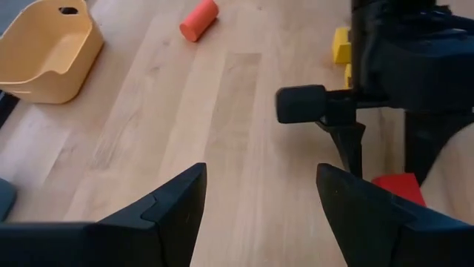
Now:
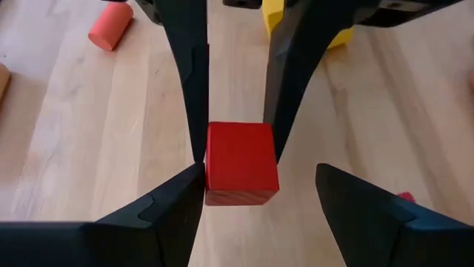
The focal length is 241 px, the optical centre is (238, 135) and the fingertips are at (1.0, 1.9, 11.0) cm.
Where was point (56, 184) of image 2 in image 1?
[133, 141]
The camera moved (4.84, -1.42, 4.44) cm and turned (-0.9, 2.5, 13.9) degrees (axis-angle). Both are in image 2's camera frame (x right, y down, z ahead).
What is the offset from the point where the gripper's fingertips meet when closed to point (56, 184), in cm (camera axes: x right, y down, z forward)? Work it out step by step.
In image 1: (133, 141)
Lens distortion: small
With the camera's turn undone = (133, 141) rotated by (0.9, -2.5, -13.9) degrees = (125, 164)
Disparity in x = 125 − 56 = 69 px
Pixels from centre = 125 − 238 = -113 px
Depth = (focal length × move right − pixels from centre × move ahead) ÷ disparity = (241 × 4.84 − (-113) × 4.44) ÷ 69 = (1166.44 − (-501.72)) ÷ 69 = 1668.16 ÷ 69 = 24.2 cm
Right of the camera ≈ -18.6 cm
Down from the camera ≈ 4.9 cm
Offset = (right, down, depth) − fingertips = (-18.6, 4.9, 24.2) − (1.0, 1.9, 11.0) = (-19.6, 3.0, 13.2) cm
Between the fingers? no
